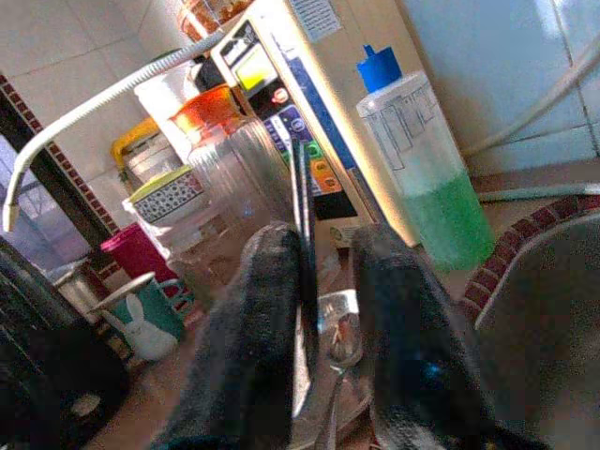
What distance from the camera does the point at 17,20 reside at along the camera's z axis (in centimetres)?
83.5

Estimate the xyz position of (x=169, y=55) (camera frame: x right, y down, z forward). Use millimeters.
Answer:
(-147, -186, 423)

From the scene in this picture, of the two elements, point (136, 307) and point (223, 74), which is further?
point (136, 307)

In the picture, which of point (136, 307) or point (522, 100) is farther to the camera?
point (136, 307)

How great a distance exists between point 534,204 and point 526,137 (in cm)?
9.3

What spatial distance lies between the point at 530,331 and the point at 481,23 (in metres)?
0.302

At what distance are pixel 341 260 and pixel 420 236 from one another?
5.07 inches

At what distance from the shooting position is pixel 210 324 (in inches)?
2.46

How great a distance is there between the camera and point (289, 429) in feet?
0.210

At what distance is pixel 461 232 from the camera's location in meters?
0.322

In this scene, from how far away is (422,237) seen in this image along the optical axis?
34.5 cm

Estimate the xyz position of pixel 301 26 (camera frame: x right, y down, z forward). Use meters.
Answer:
(0.002, -0.164, 0.316)

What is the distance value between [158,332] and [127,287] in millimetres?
78

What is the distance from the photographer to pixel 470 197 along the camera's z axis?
31.8cm

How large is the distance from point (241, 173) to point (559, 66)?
332 millimetres

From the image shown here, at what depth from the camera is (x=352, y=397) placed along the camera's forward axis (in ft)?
0.875

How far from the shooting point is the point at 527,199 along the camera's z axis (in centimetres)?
37.2

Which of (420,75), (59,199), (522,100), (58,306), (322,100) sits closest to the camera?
(420,75)

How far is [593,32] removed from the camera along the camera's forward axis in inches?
12.77

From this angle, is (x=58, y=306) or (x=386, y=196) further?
(x=58, y=306)

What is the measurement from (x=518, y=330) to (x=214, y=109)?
0.354 metres

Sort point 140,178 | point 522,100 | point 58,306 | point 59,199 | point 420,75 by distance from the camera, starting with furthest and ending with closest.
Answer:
point 59,199, point 140,178, point 58,306, point 522,100, point 420,75

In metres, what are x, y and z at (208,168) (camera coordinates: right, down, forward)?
(-0.101, -0.058, 0.419)
